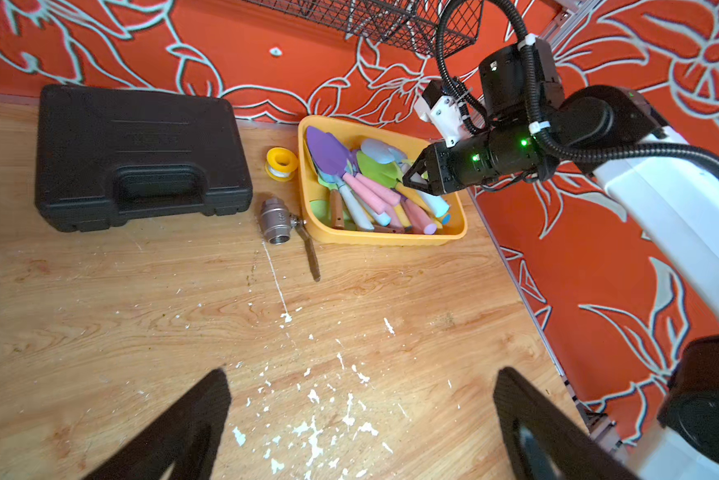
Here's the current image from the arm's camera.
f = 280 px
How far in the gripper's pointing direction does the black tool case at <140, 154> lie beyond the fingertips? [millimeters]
309 mm
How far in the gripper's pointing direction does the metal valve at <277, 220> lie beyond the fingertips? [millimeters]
330 mm
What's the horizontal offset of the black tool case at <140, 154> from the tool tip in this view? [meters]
left 0.295 m
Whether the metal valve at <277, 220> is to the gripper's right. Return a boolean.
false
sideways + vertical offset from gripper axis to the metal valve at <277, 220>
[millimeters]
left 130 mm, then down 102 mm
